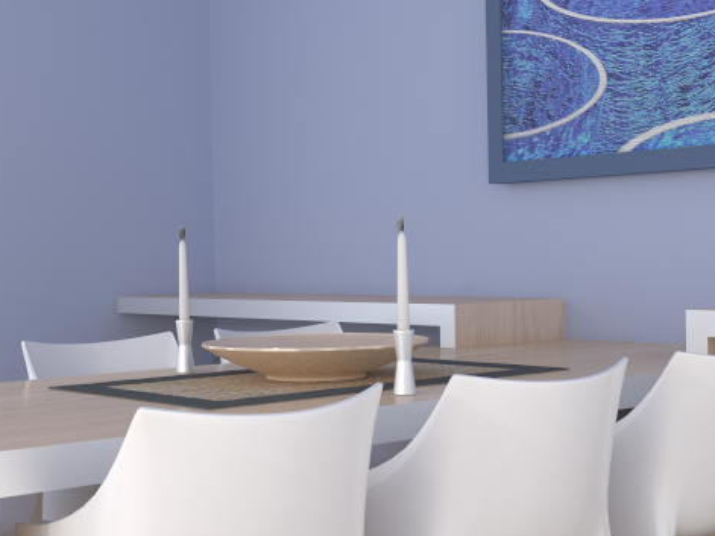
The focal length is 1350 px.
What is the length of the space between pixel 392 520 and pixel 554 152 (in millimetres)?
1932

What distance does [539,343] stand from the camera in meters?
3.86

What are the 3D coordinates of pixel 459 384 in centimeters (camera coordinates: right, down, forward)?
(16, 19, 217)

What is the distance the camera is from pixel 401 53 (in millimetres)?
4570

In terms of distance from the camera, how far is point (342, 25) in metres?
4.80

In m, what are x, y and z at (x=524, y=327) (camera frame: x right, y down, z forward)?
(0.49, 0.17, 3.94)

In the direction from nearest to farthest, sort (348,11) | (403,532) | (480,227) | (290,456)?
(290,456)
(403,532)
(480,227)
(348,11)

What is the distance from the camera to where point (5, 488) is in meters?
1.92

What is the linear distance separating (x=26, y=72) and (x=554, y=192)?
2039 mm

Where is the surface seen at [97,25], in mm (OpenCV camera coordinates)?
(-982, -918, 5091)

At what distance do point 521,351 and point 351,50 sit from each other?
1.60 metres

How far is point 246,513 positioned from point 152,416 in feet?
0.66

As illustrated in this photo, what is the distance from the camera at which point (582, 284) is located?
4000mm

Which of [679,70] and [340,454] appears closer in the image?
[340,454]

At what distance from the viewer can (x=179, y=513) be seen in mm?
1822

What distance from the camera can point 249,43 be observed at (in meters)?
5.22

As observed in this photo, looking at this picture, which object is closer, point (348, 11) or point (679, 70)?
point (679, 70)

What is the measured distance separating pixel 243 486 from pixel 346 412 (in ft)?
0.66

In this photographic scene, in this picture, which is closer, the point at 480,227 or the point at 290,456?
the point at 290,456

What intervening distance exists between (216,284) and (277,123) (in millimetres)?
746

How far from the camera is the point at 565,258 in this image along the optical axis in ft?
13.3

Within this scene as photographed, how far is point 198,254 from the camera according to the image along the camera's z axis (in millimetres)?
5380

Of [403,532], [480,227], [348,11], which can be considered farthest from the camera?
[348,11]
